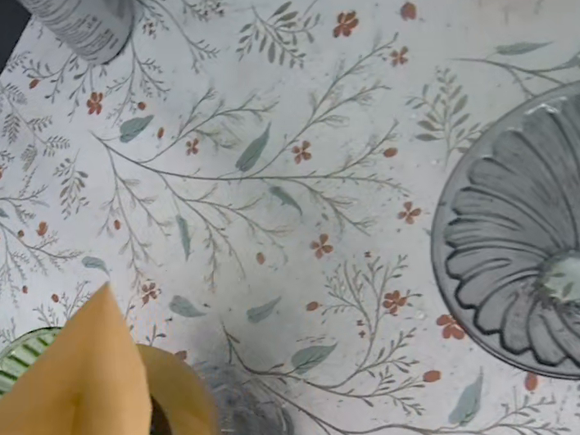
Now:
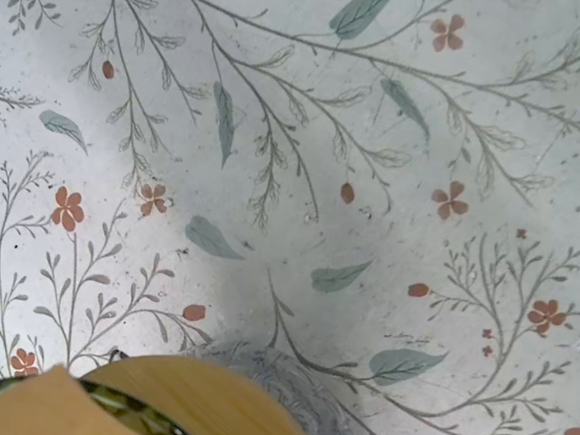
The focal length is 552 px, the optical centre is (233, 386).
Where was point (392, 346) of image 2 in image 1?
[303, 346]
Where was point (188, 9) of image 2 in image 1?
[157, 179]
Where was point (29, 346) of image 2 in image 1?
hidden
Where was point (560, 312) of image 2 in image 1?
[402, 297]
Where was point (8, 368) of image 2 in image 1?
hidden
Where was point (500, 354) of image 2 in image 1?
[370, 334]
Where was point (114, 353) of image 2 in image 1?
hidden
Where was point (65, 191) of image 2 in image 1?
hidden
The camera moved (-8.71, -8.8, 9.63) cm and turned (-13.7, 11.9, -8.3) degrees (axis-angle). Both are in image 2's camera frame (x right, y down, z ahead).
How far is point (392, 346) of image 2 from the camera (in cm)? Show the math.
Match in image 1: (303, 346)
Lens distortion: small
Corrected for the turn = (303, 346) rotated by (13.7, -11.9, 8.3) degrees = (203, 212)
Parallax in x = 203 − 392 = -189 px
Pixels from centre = 203 − 233 = -30 px
Depth = (focal length × move right − pixels from centre × move ahead) ÷ parallax = (552 × (-8.71) − (-30) × 9.63) ÷ (-189) = (-4807.92 − (-288.9)) ÷ (-189) = -4519.02 ÷ (-189) = 23.9 cm
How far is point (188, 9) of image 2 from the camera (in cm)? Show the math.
Match in image 1: (157, 179)
Lens distortion: small, but non-square pixels can throw off triangulation
Depth ≈ 25.3 cm
